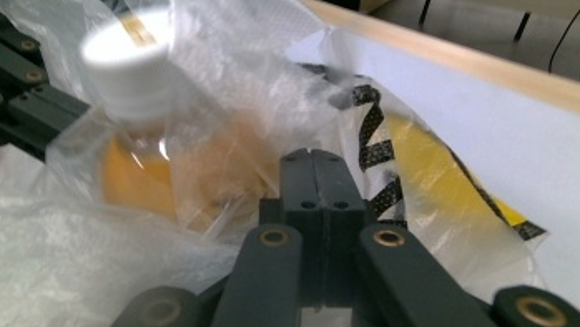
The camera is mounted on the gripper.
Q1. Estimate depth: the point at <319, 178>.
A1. 9.3 cm.

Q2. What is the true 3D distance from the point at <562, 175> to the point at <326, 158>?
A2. 21.6 cm.

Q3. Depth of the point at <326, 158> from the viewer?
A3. 10.9 cm.

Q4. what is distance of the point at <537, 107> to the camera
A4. 29.2 cm.

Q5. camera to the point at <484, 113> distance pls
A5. 29.4 cm.

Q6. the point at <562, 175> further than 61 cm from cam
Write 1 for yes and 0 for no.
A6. 0

